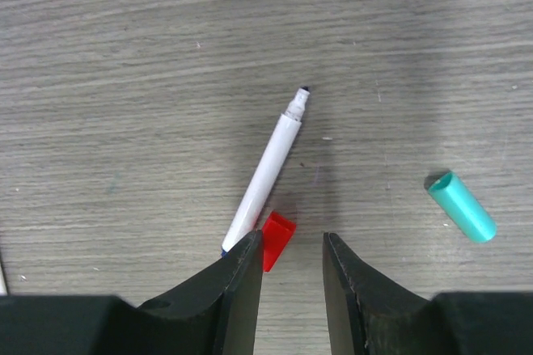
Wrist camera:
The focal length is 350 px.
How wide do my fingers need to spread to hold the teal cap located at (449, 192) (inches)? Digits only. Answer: 0.5
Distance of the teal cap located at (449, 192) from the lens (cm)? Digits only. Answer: 13.9
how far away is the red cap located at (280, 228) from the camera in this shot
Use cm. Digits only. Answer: 15.3
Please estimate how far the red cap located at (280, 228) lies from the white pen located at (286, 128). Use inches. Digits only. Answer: 1.7
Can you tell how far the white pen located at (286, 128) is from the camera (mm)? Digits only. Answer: 143
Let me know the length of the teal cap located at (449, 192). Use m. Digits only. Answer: 0.032
